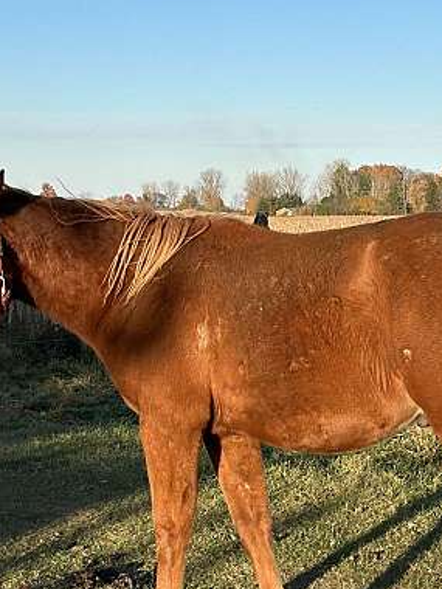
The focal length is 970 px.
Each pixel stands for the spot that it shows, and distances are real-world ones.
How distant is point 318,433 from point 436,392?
2.05ft

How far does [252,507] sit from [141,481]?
3.58m

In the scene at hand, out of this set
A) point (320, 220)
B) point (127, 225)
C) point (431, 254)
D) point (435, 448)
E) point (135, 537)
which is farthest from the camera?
point (320, 220)

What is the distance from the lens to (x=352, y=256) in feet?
14.3

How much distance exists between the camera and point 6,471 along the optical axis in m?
8.50

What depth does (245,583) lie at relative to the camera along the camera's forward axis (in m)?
5.71

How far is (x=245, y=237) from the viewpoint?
4.79 metres

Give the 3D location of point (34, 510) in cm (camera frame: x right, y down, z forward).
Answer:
(-142, 165, 735)

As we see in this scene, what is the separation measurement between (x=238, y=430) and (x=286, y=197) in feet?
113

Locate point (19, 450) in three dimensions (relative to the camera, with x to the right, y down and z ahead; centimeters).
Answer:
(-194, 150, 929)

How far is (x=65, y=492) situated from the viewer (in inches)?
310

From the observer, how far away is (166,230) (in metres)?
4.86

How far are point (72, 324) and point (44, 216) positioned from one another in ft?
1.84

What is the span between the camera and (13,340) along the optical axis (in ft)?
47.3

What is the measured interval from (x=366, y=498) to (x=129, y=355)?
3.49 metres

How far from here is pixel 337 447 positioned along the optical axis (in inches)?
176

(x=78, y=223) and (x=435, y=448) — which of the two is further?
(x=435, y=448)

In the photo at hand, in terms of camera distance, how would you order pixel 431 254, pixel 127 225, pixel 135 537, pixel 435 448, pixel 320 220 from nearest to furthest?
pixel 431 254 → pixel 127 225 → pixel 135 537 → pixel 435 448 → pixel 320 220

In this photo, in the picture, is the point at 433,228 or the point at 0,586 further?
the point at 0,586

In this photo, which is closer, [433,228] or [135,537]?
[433,228]

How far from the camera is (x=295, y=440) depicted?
14.7 feet

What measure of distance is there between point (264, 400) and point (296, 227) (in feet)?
89.6

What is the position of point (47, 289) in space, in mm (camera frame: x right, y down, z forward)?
(-868, -24, 4902)
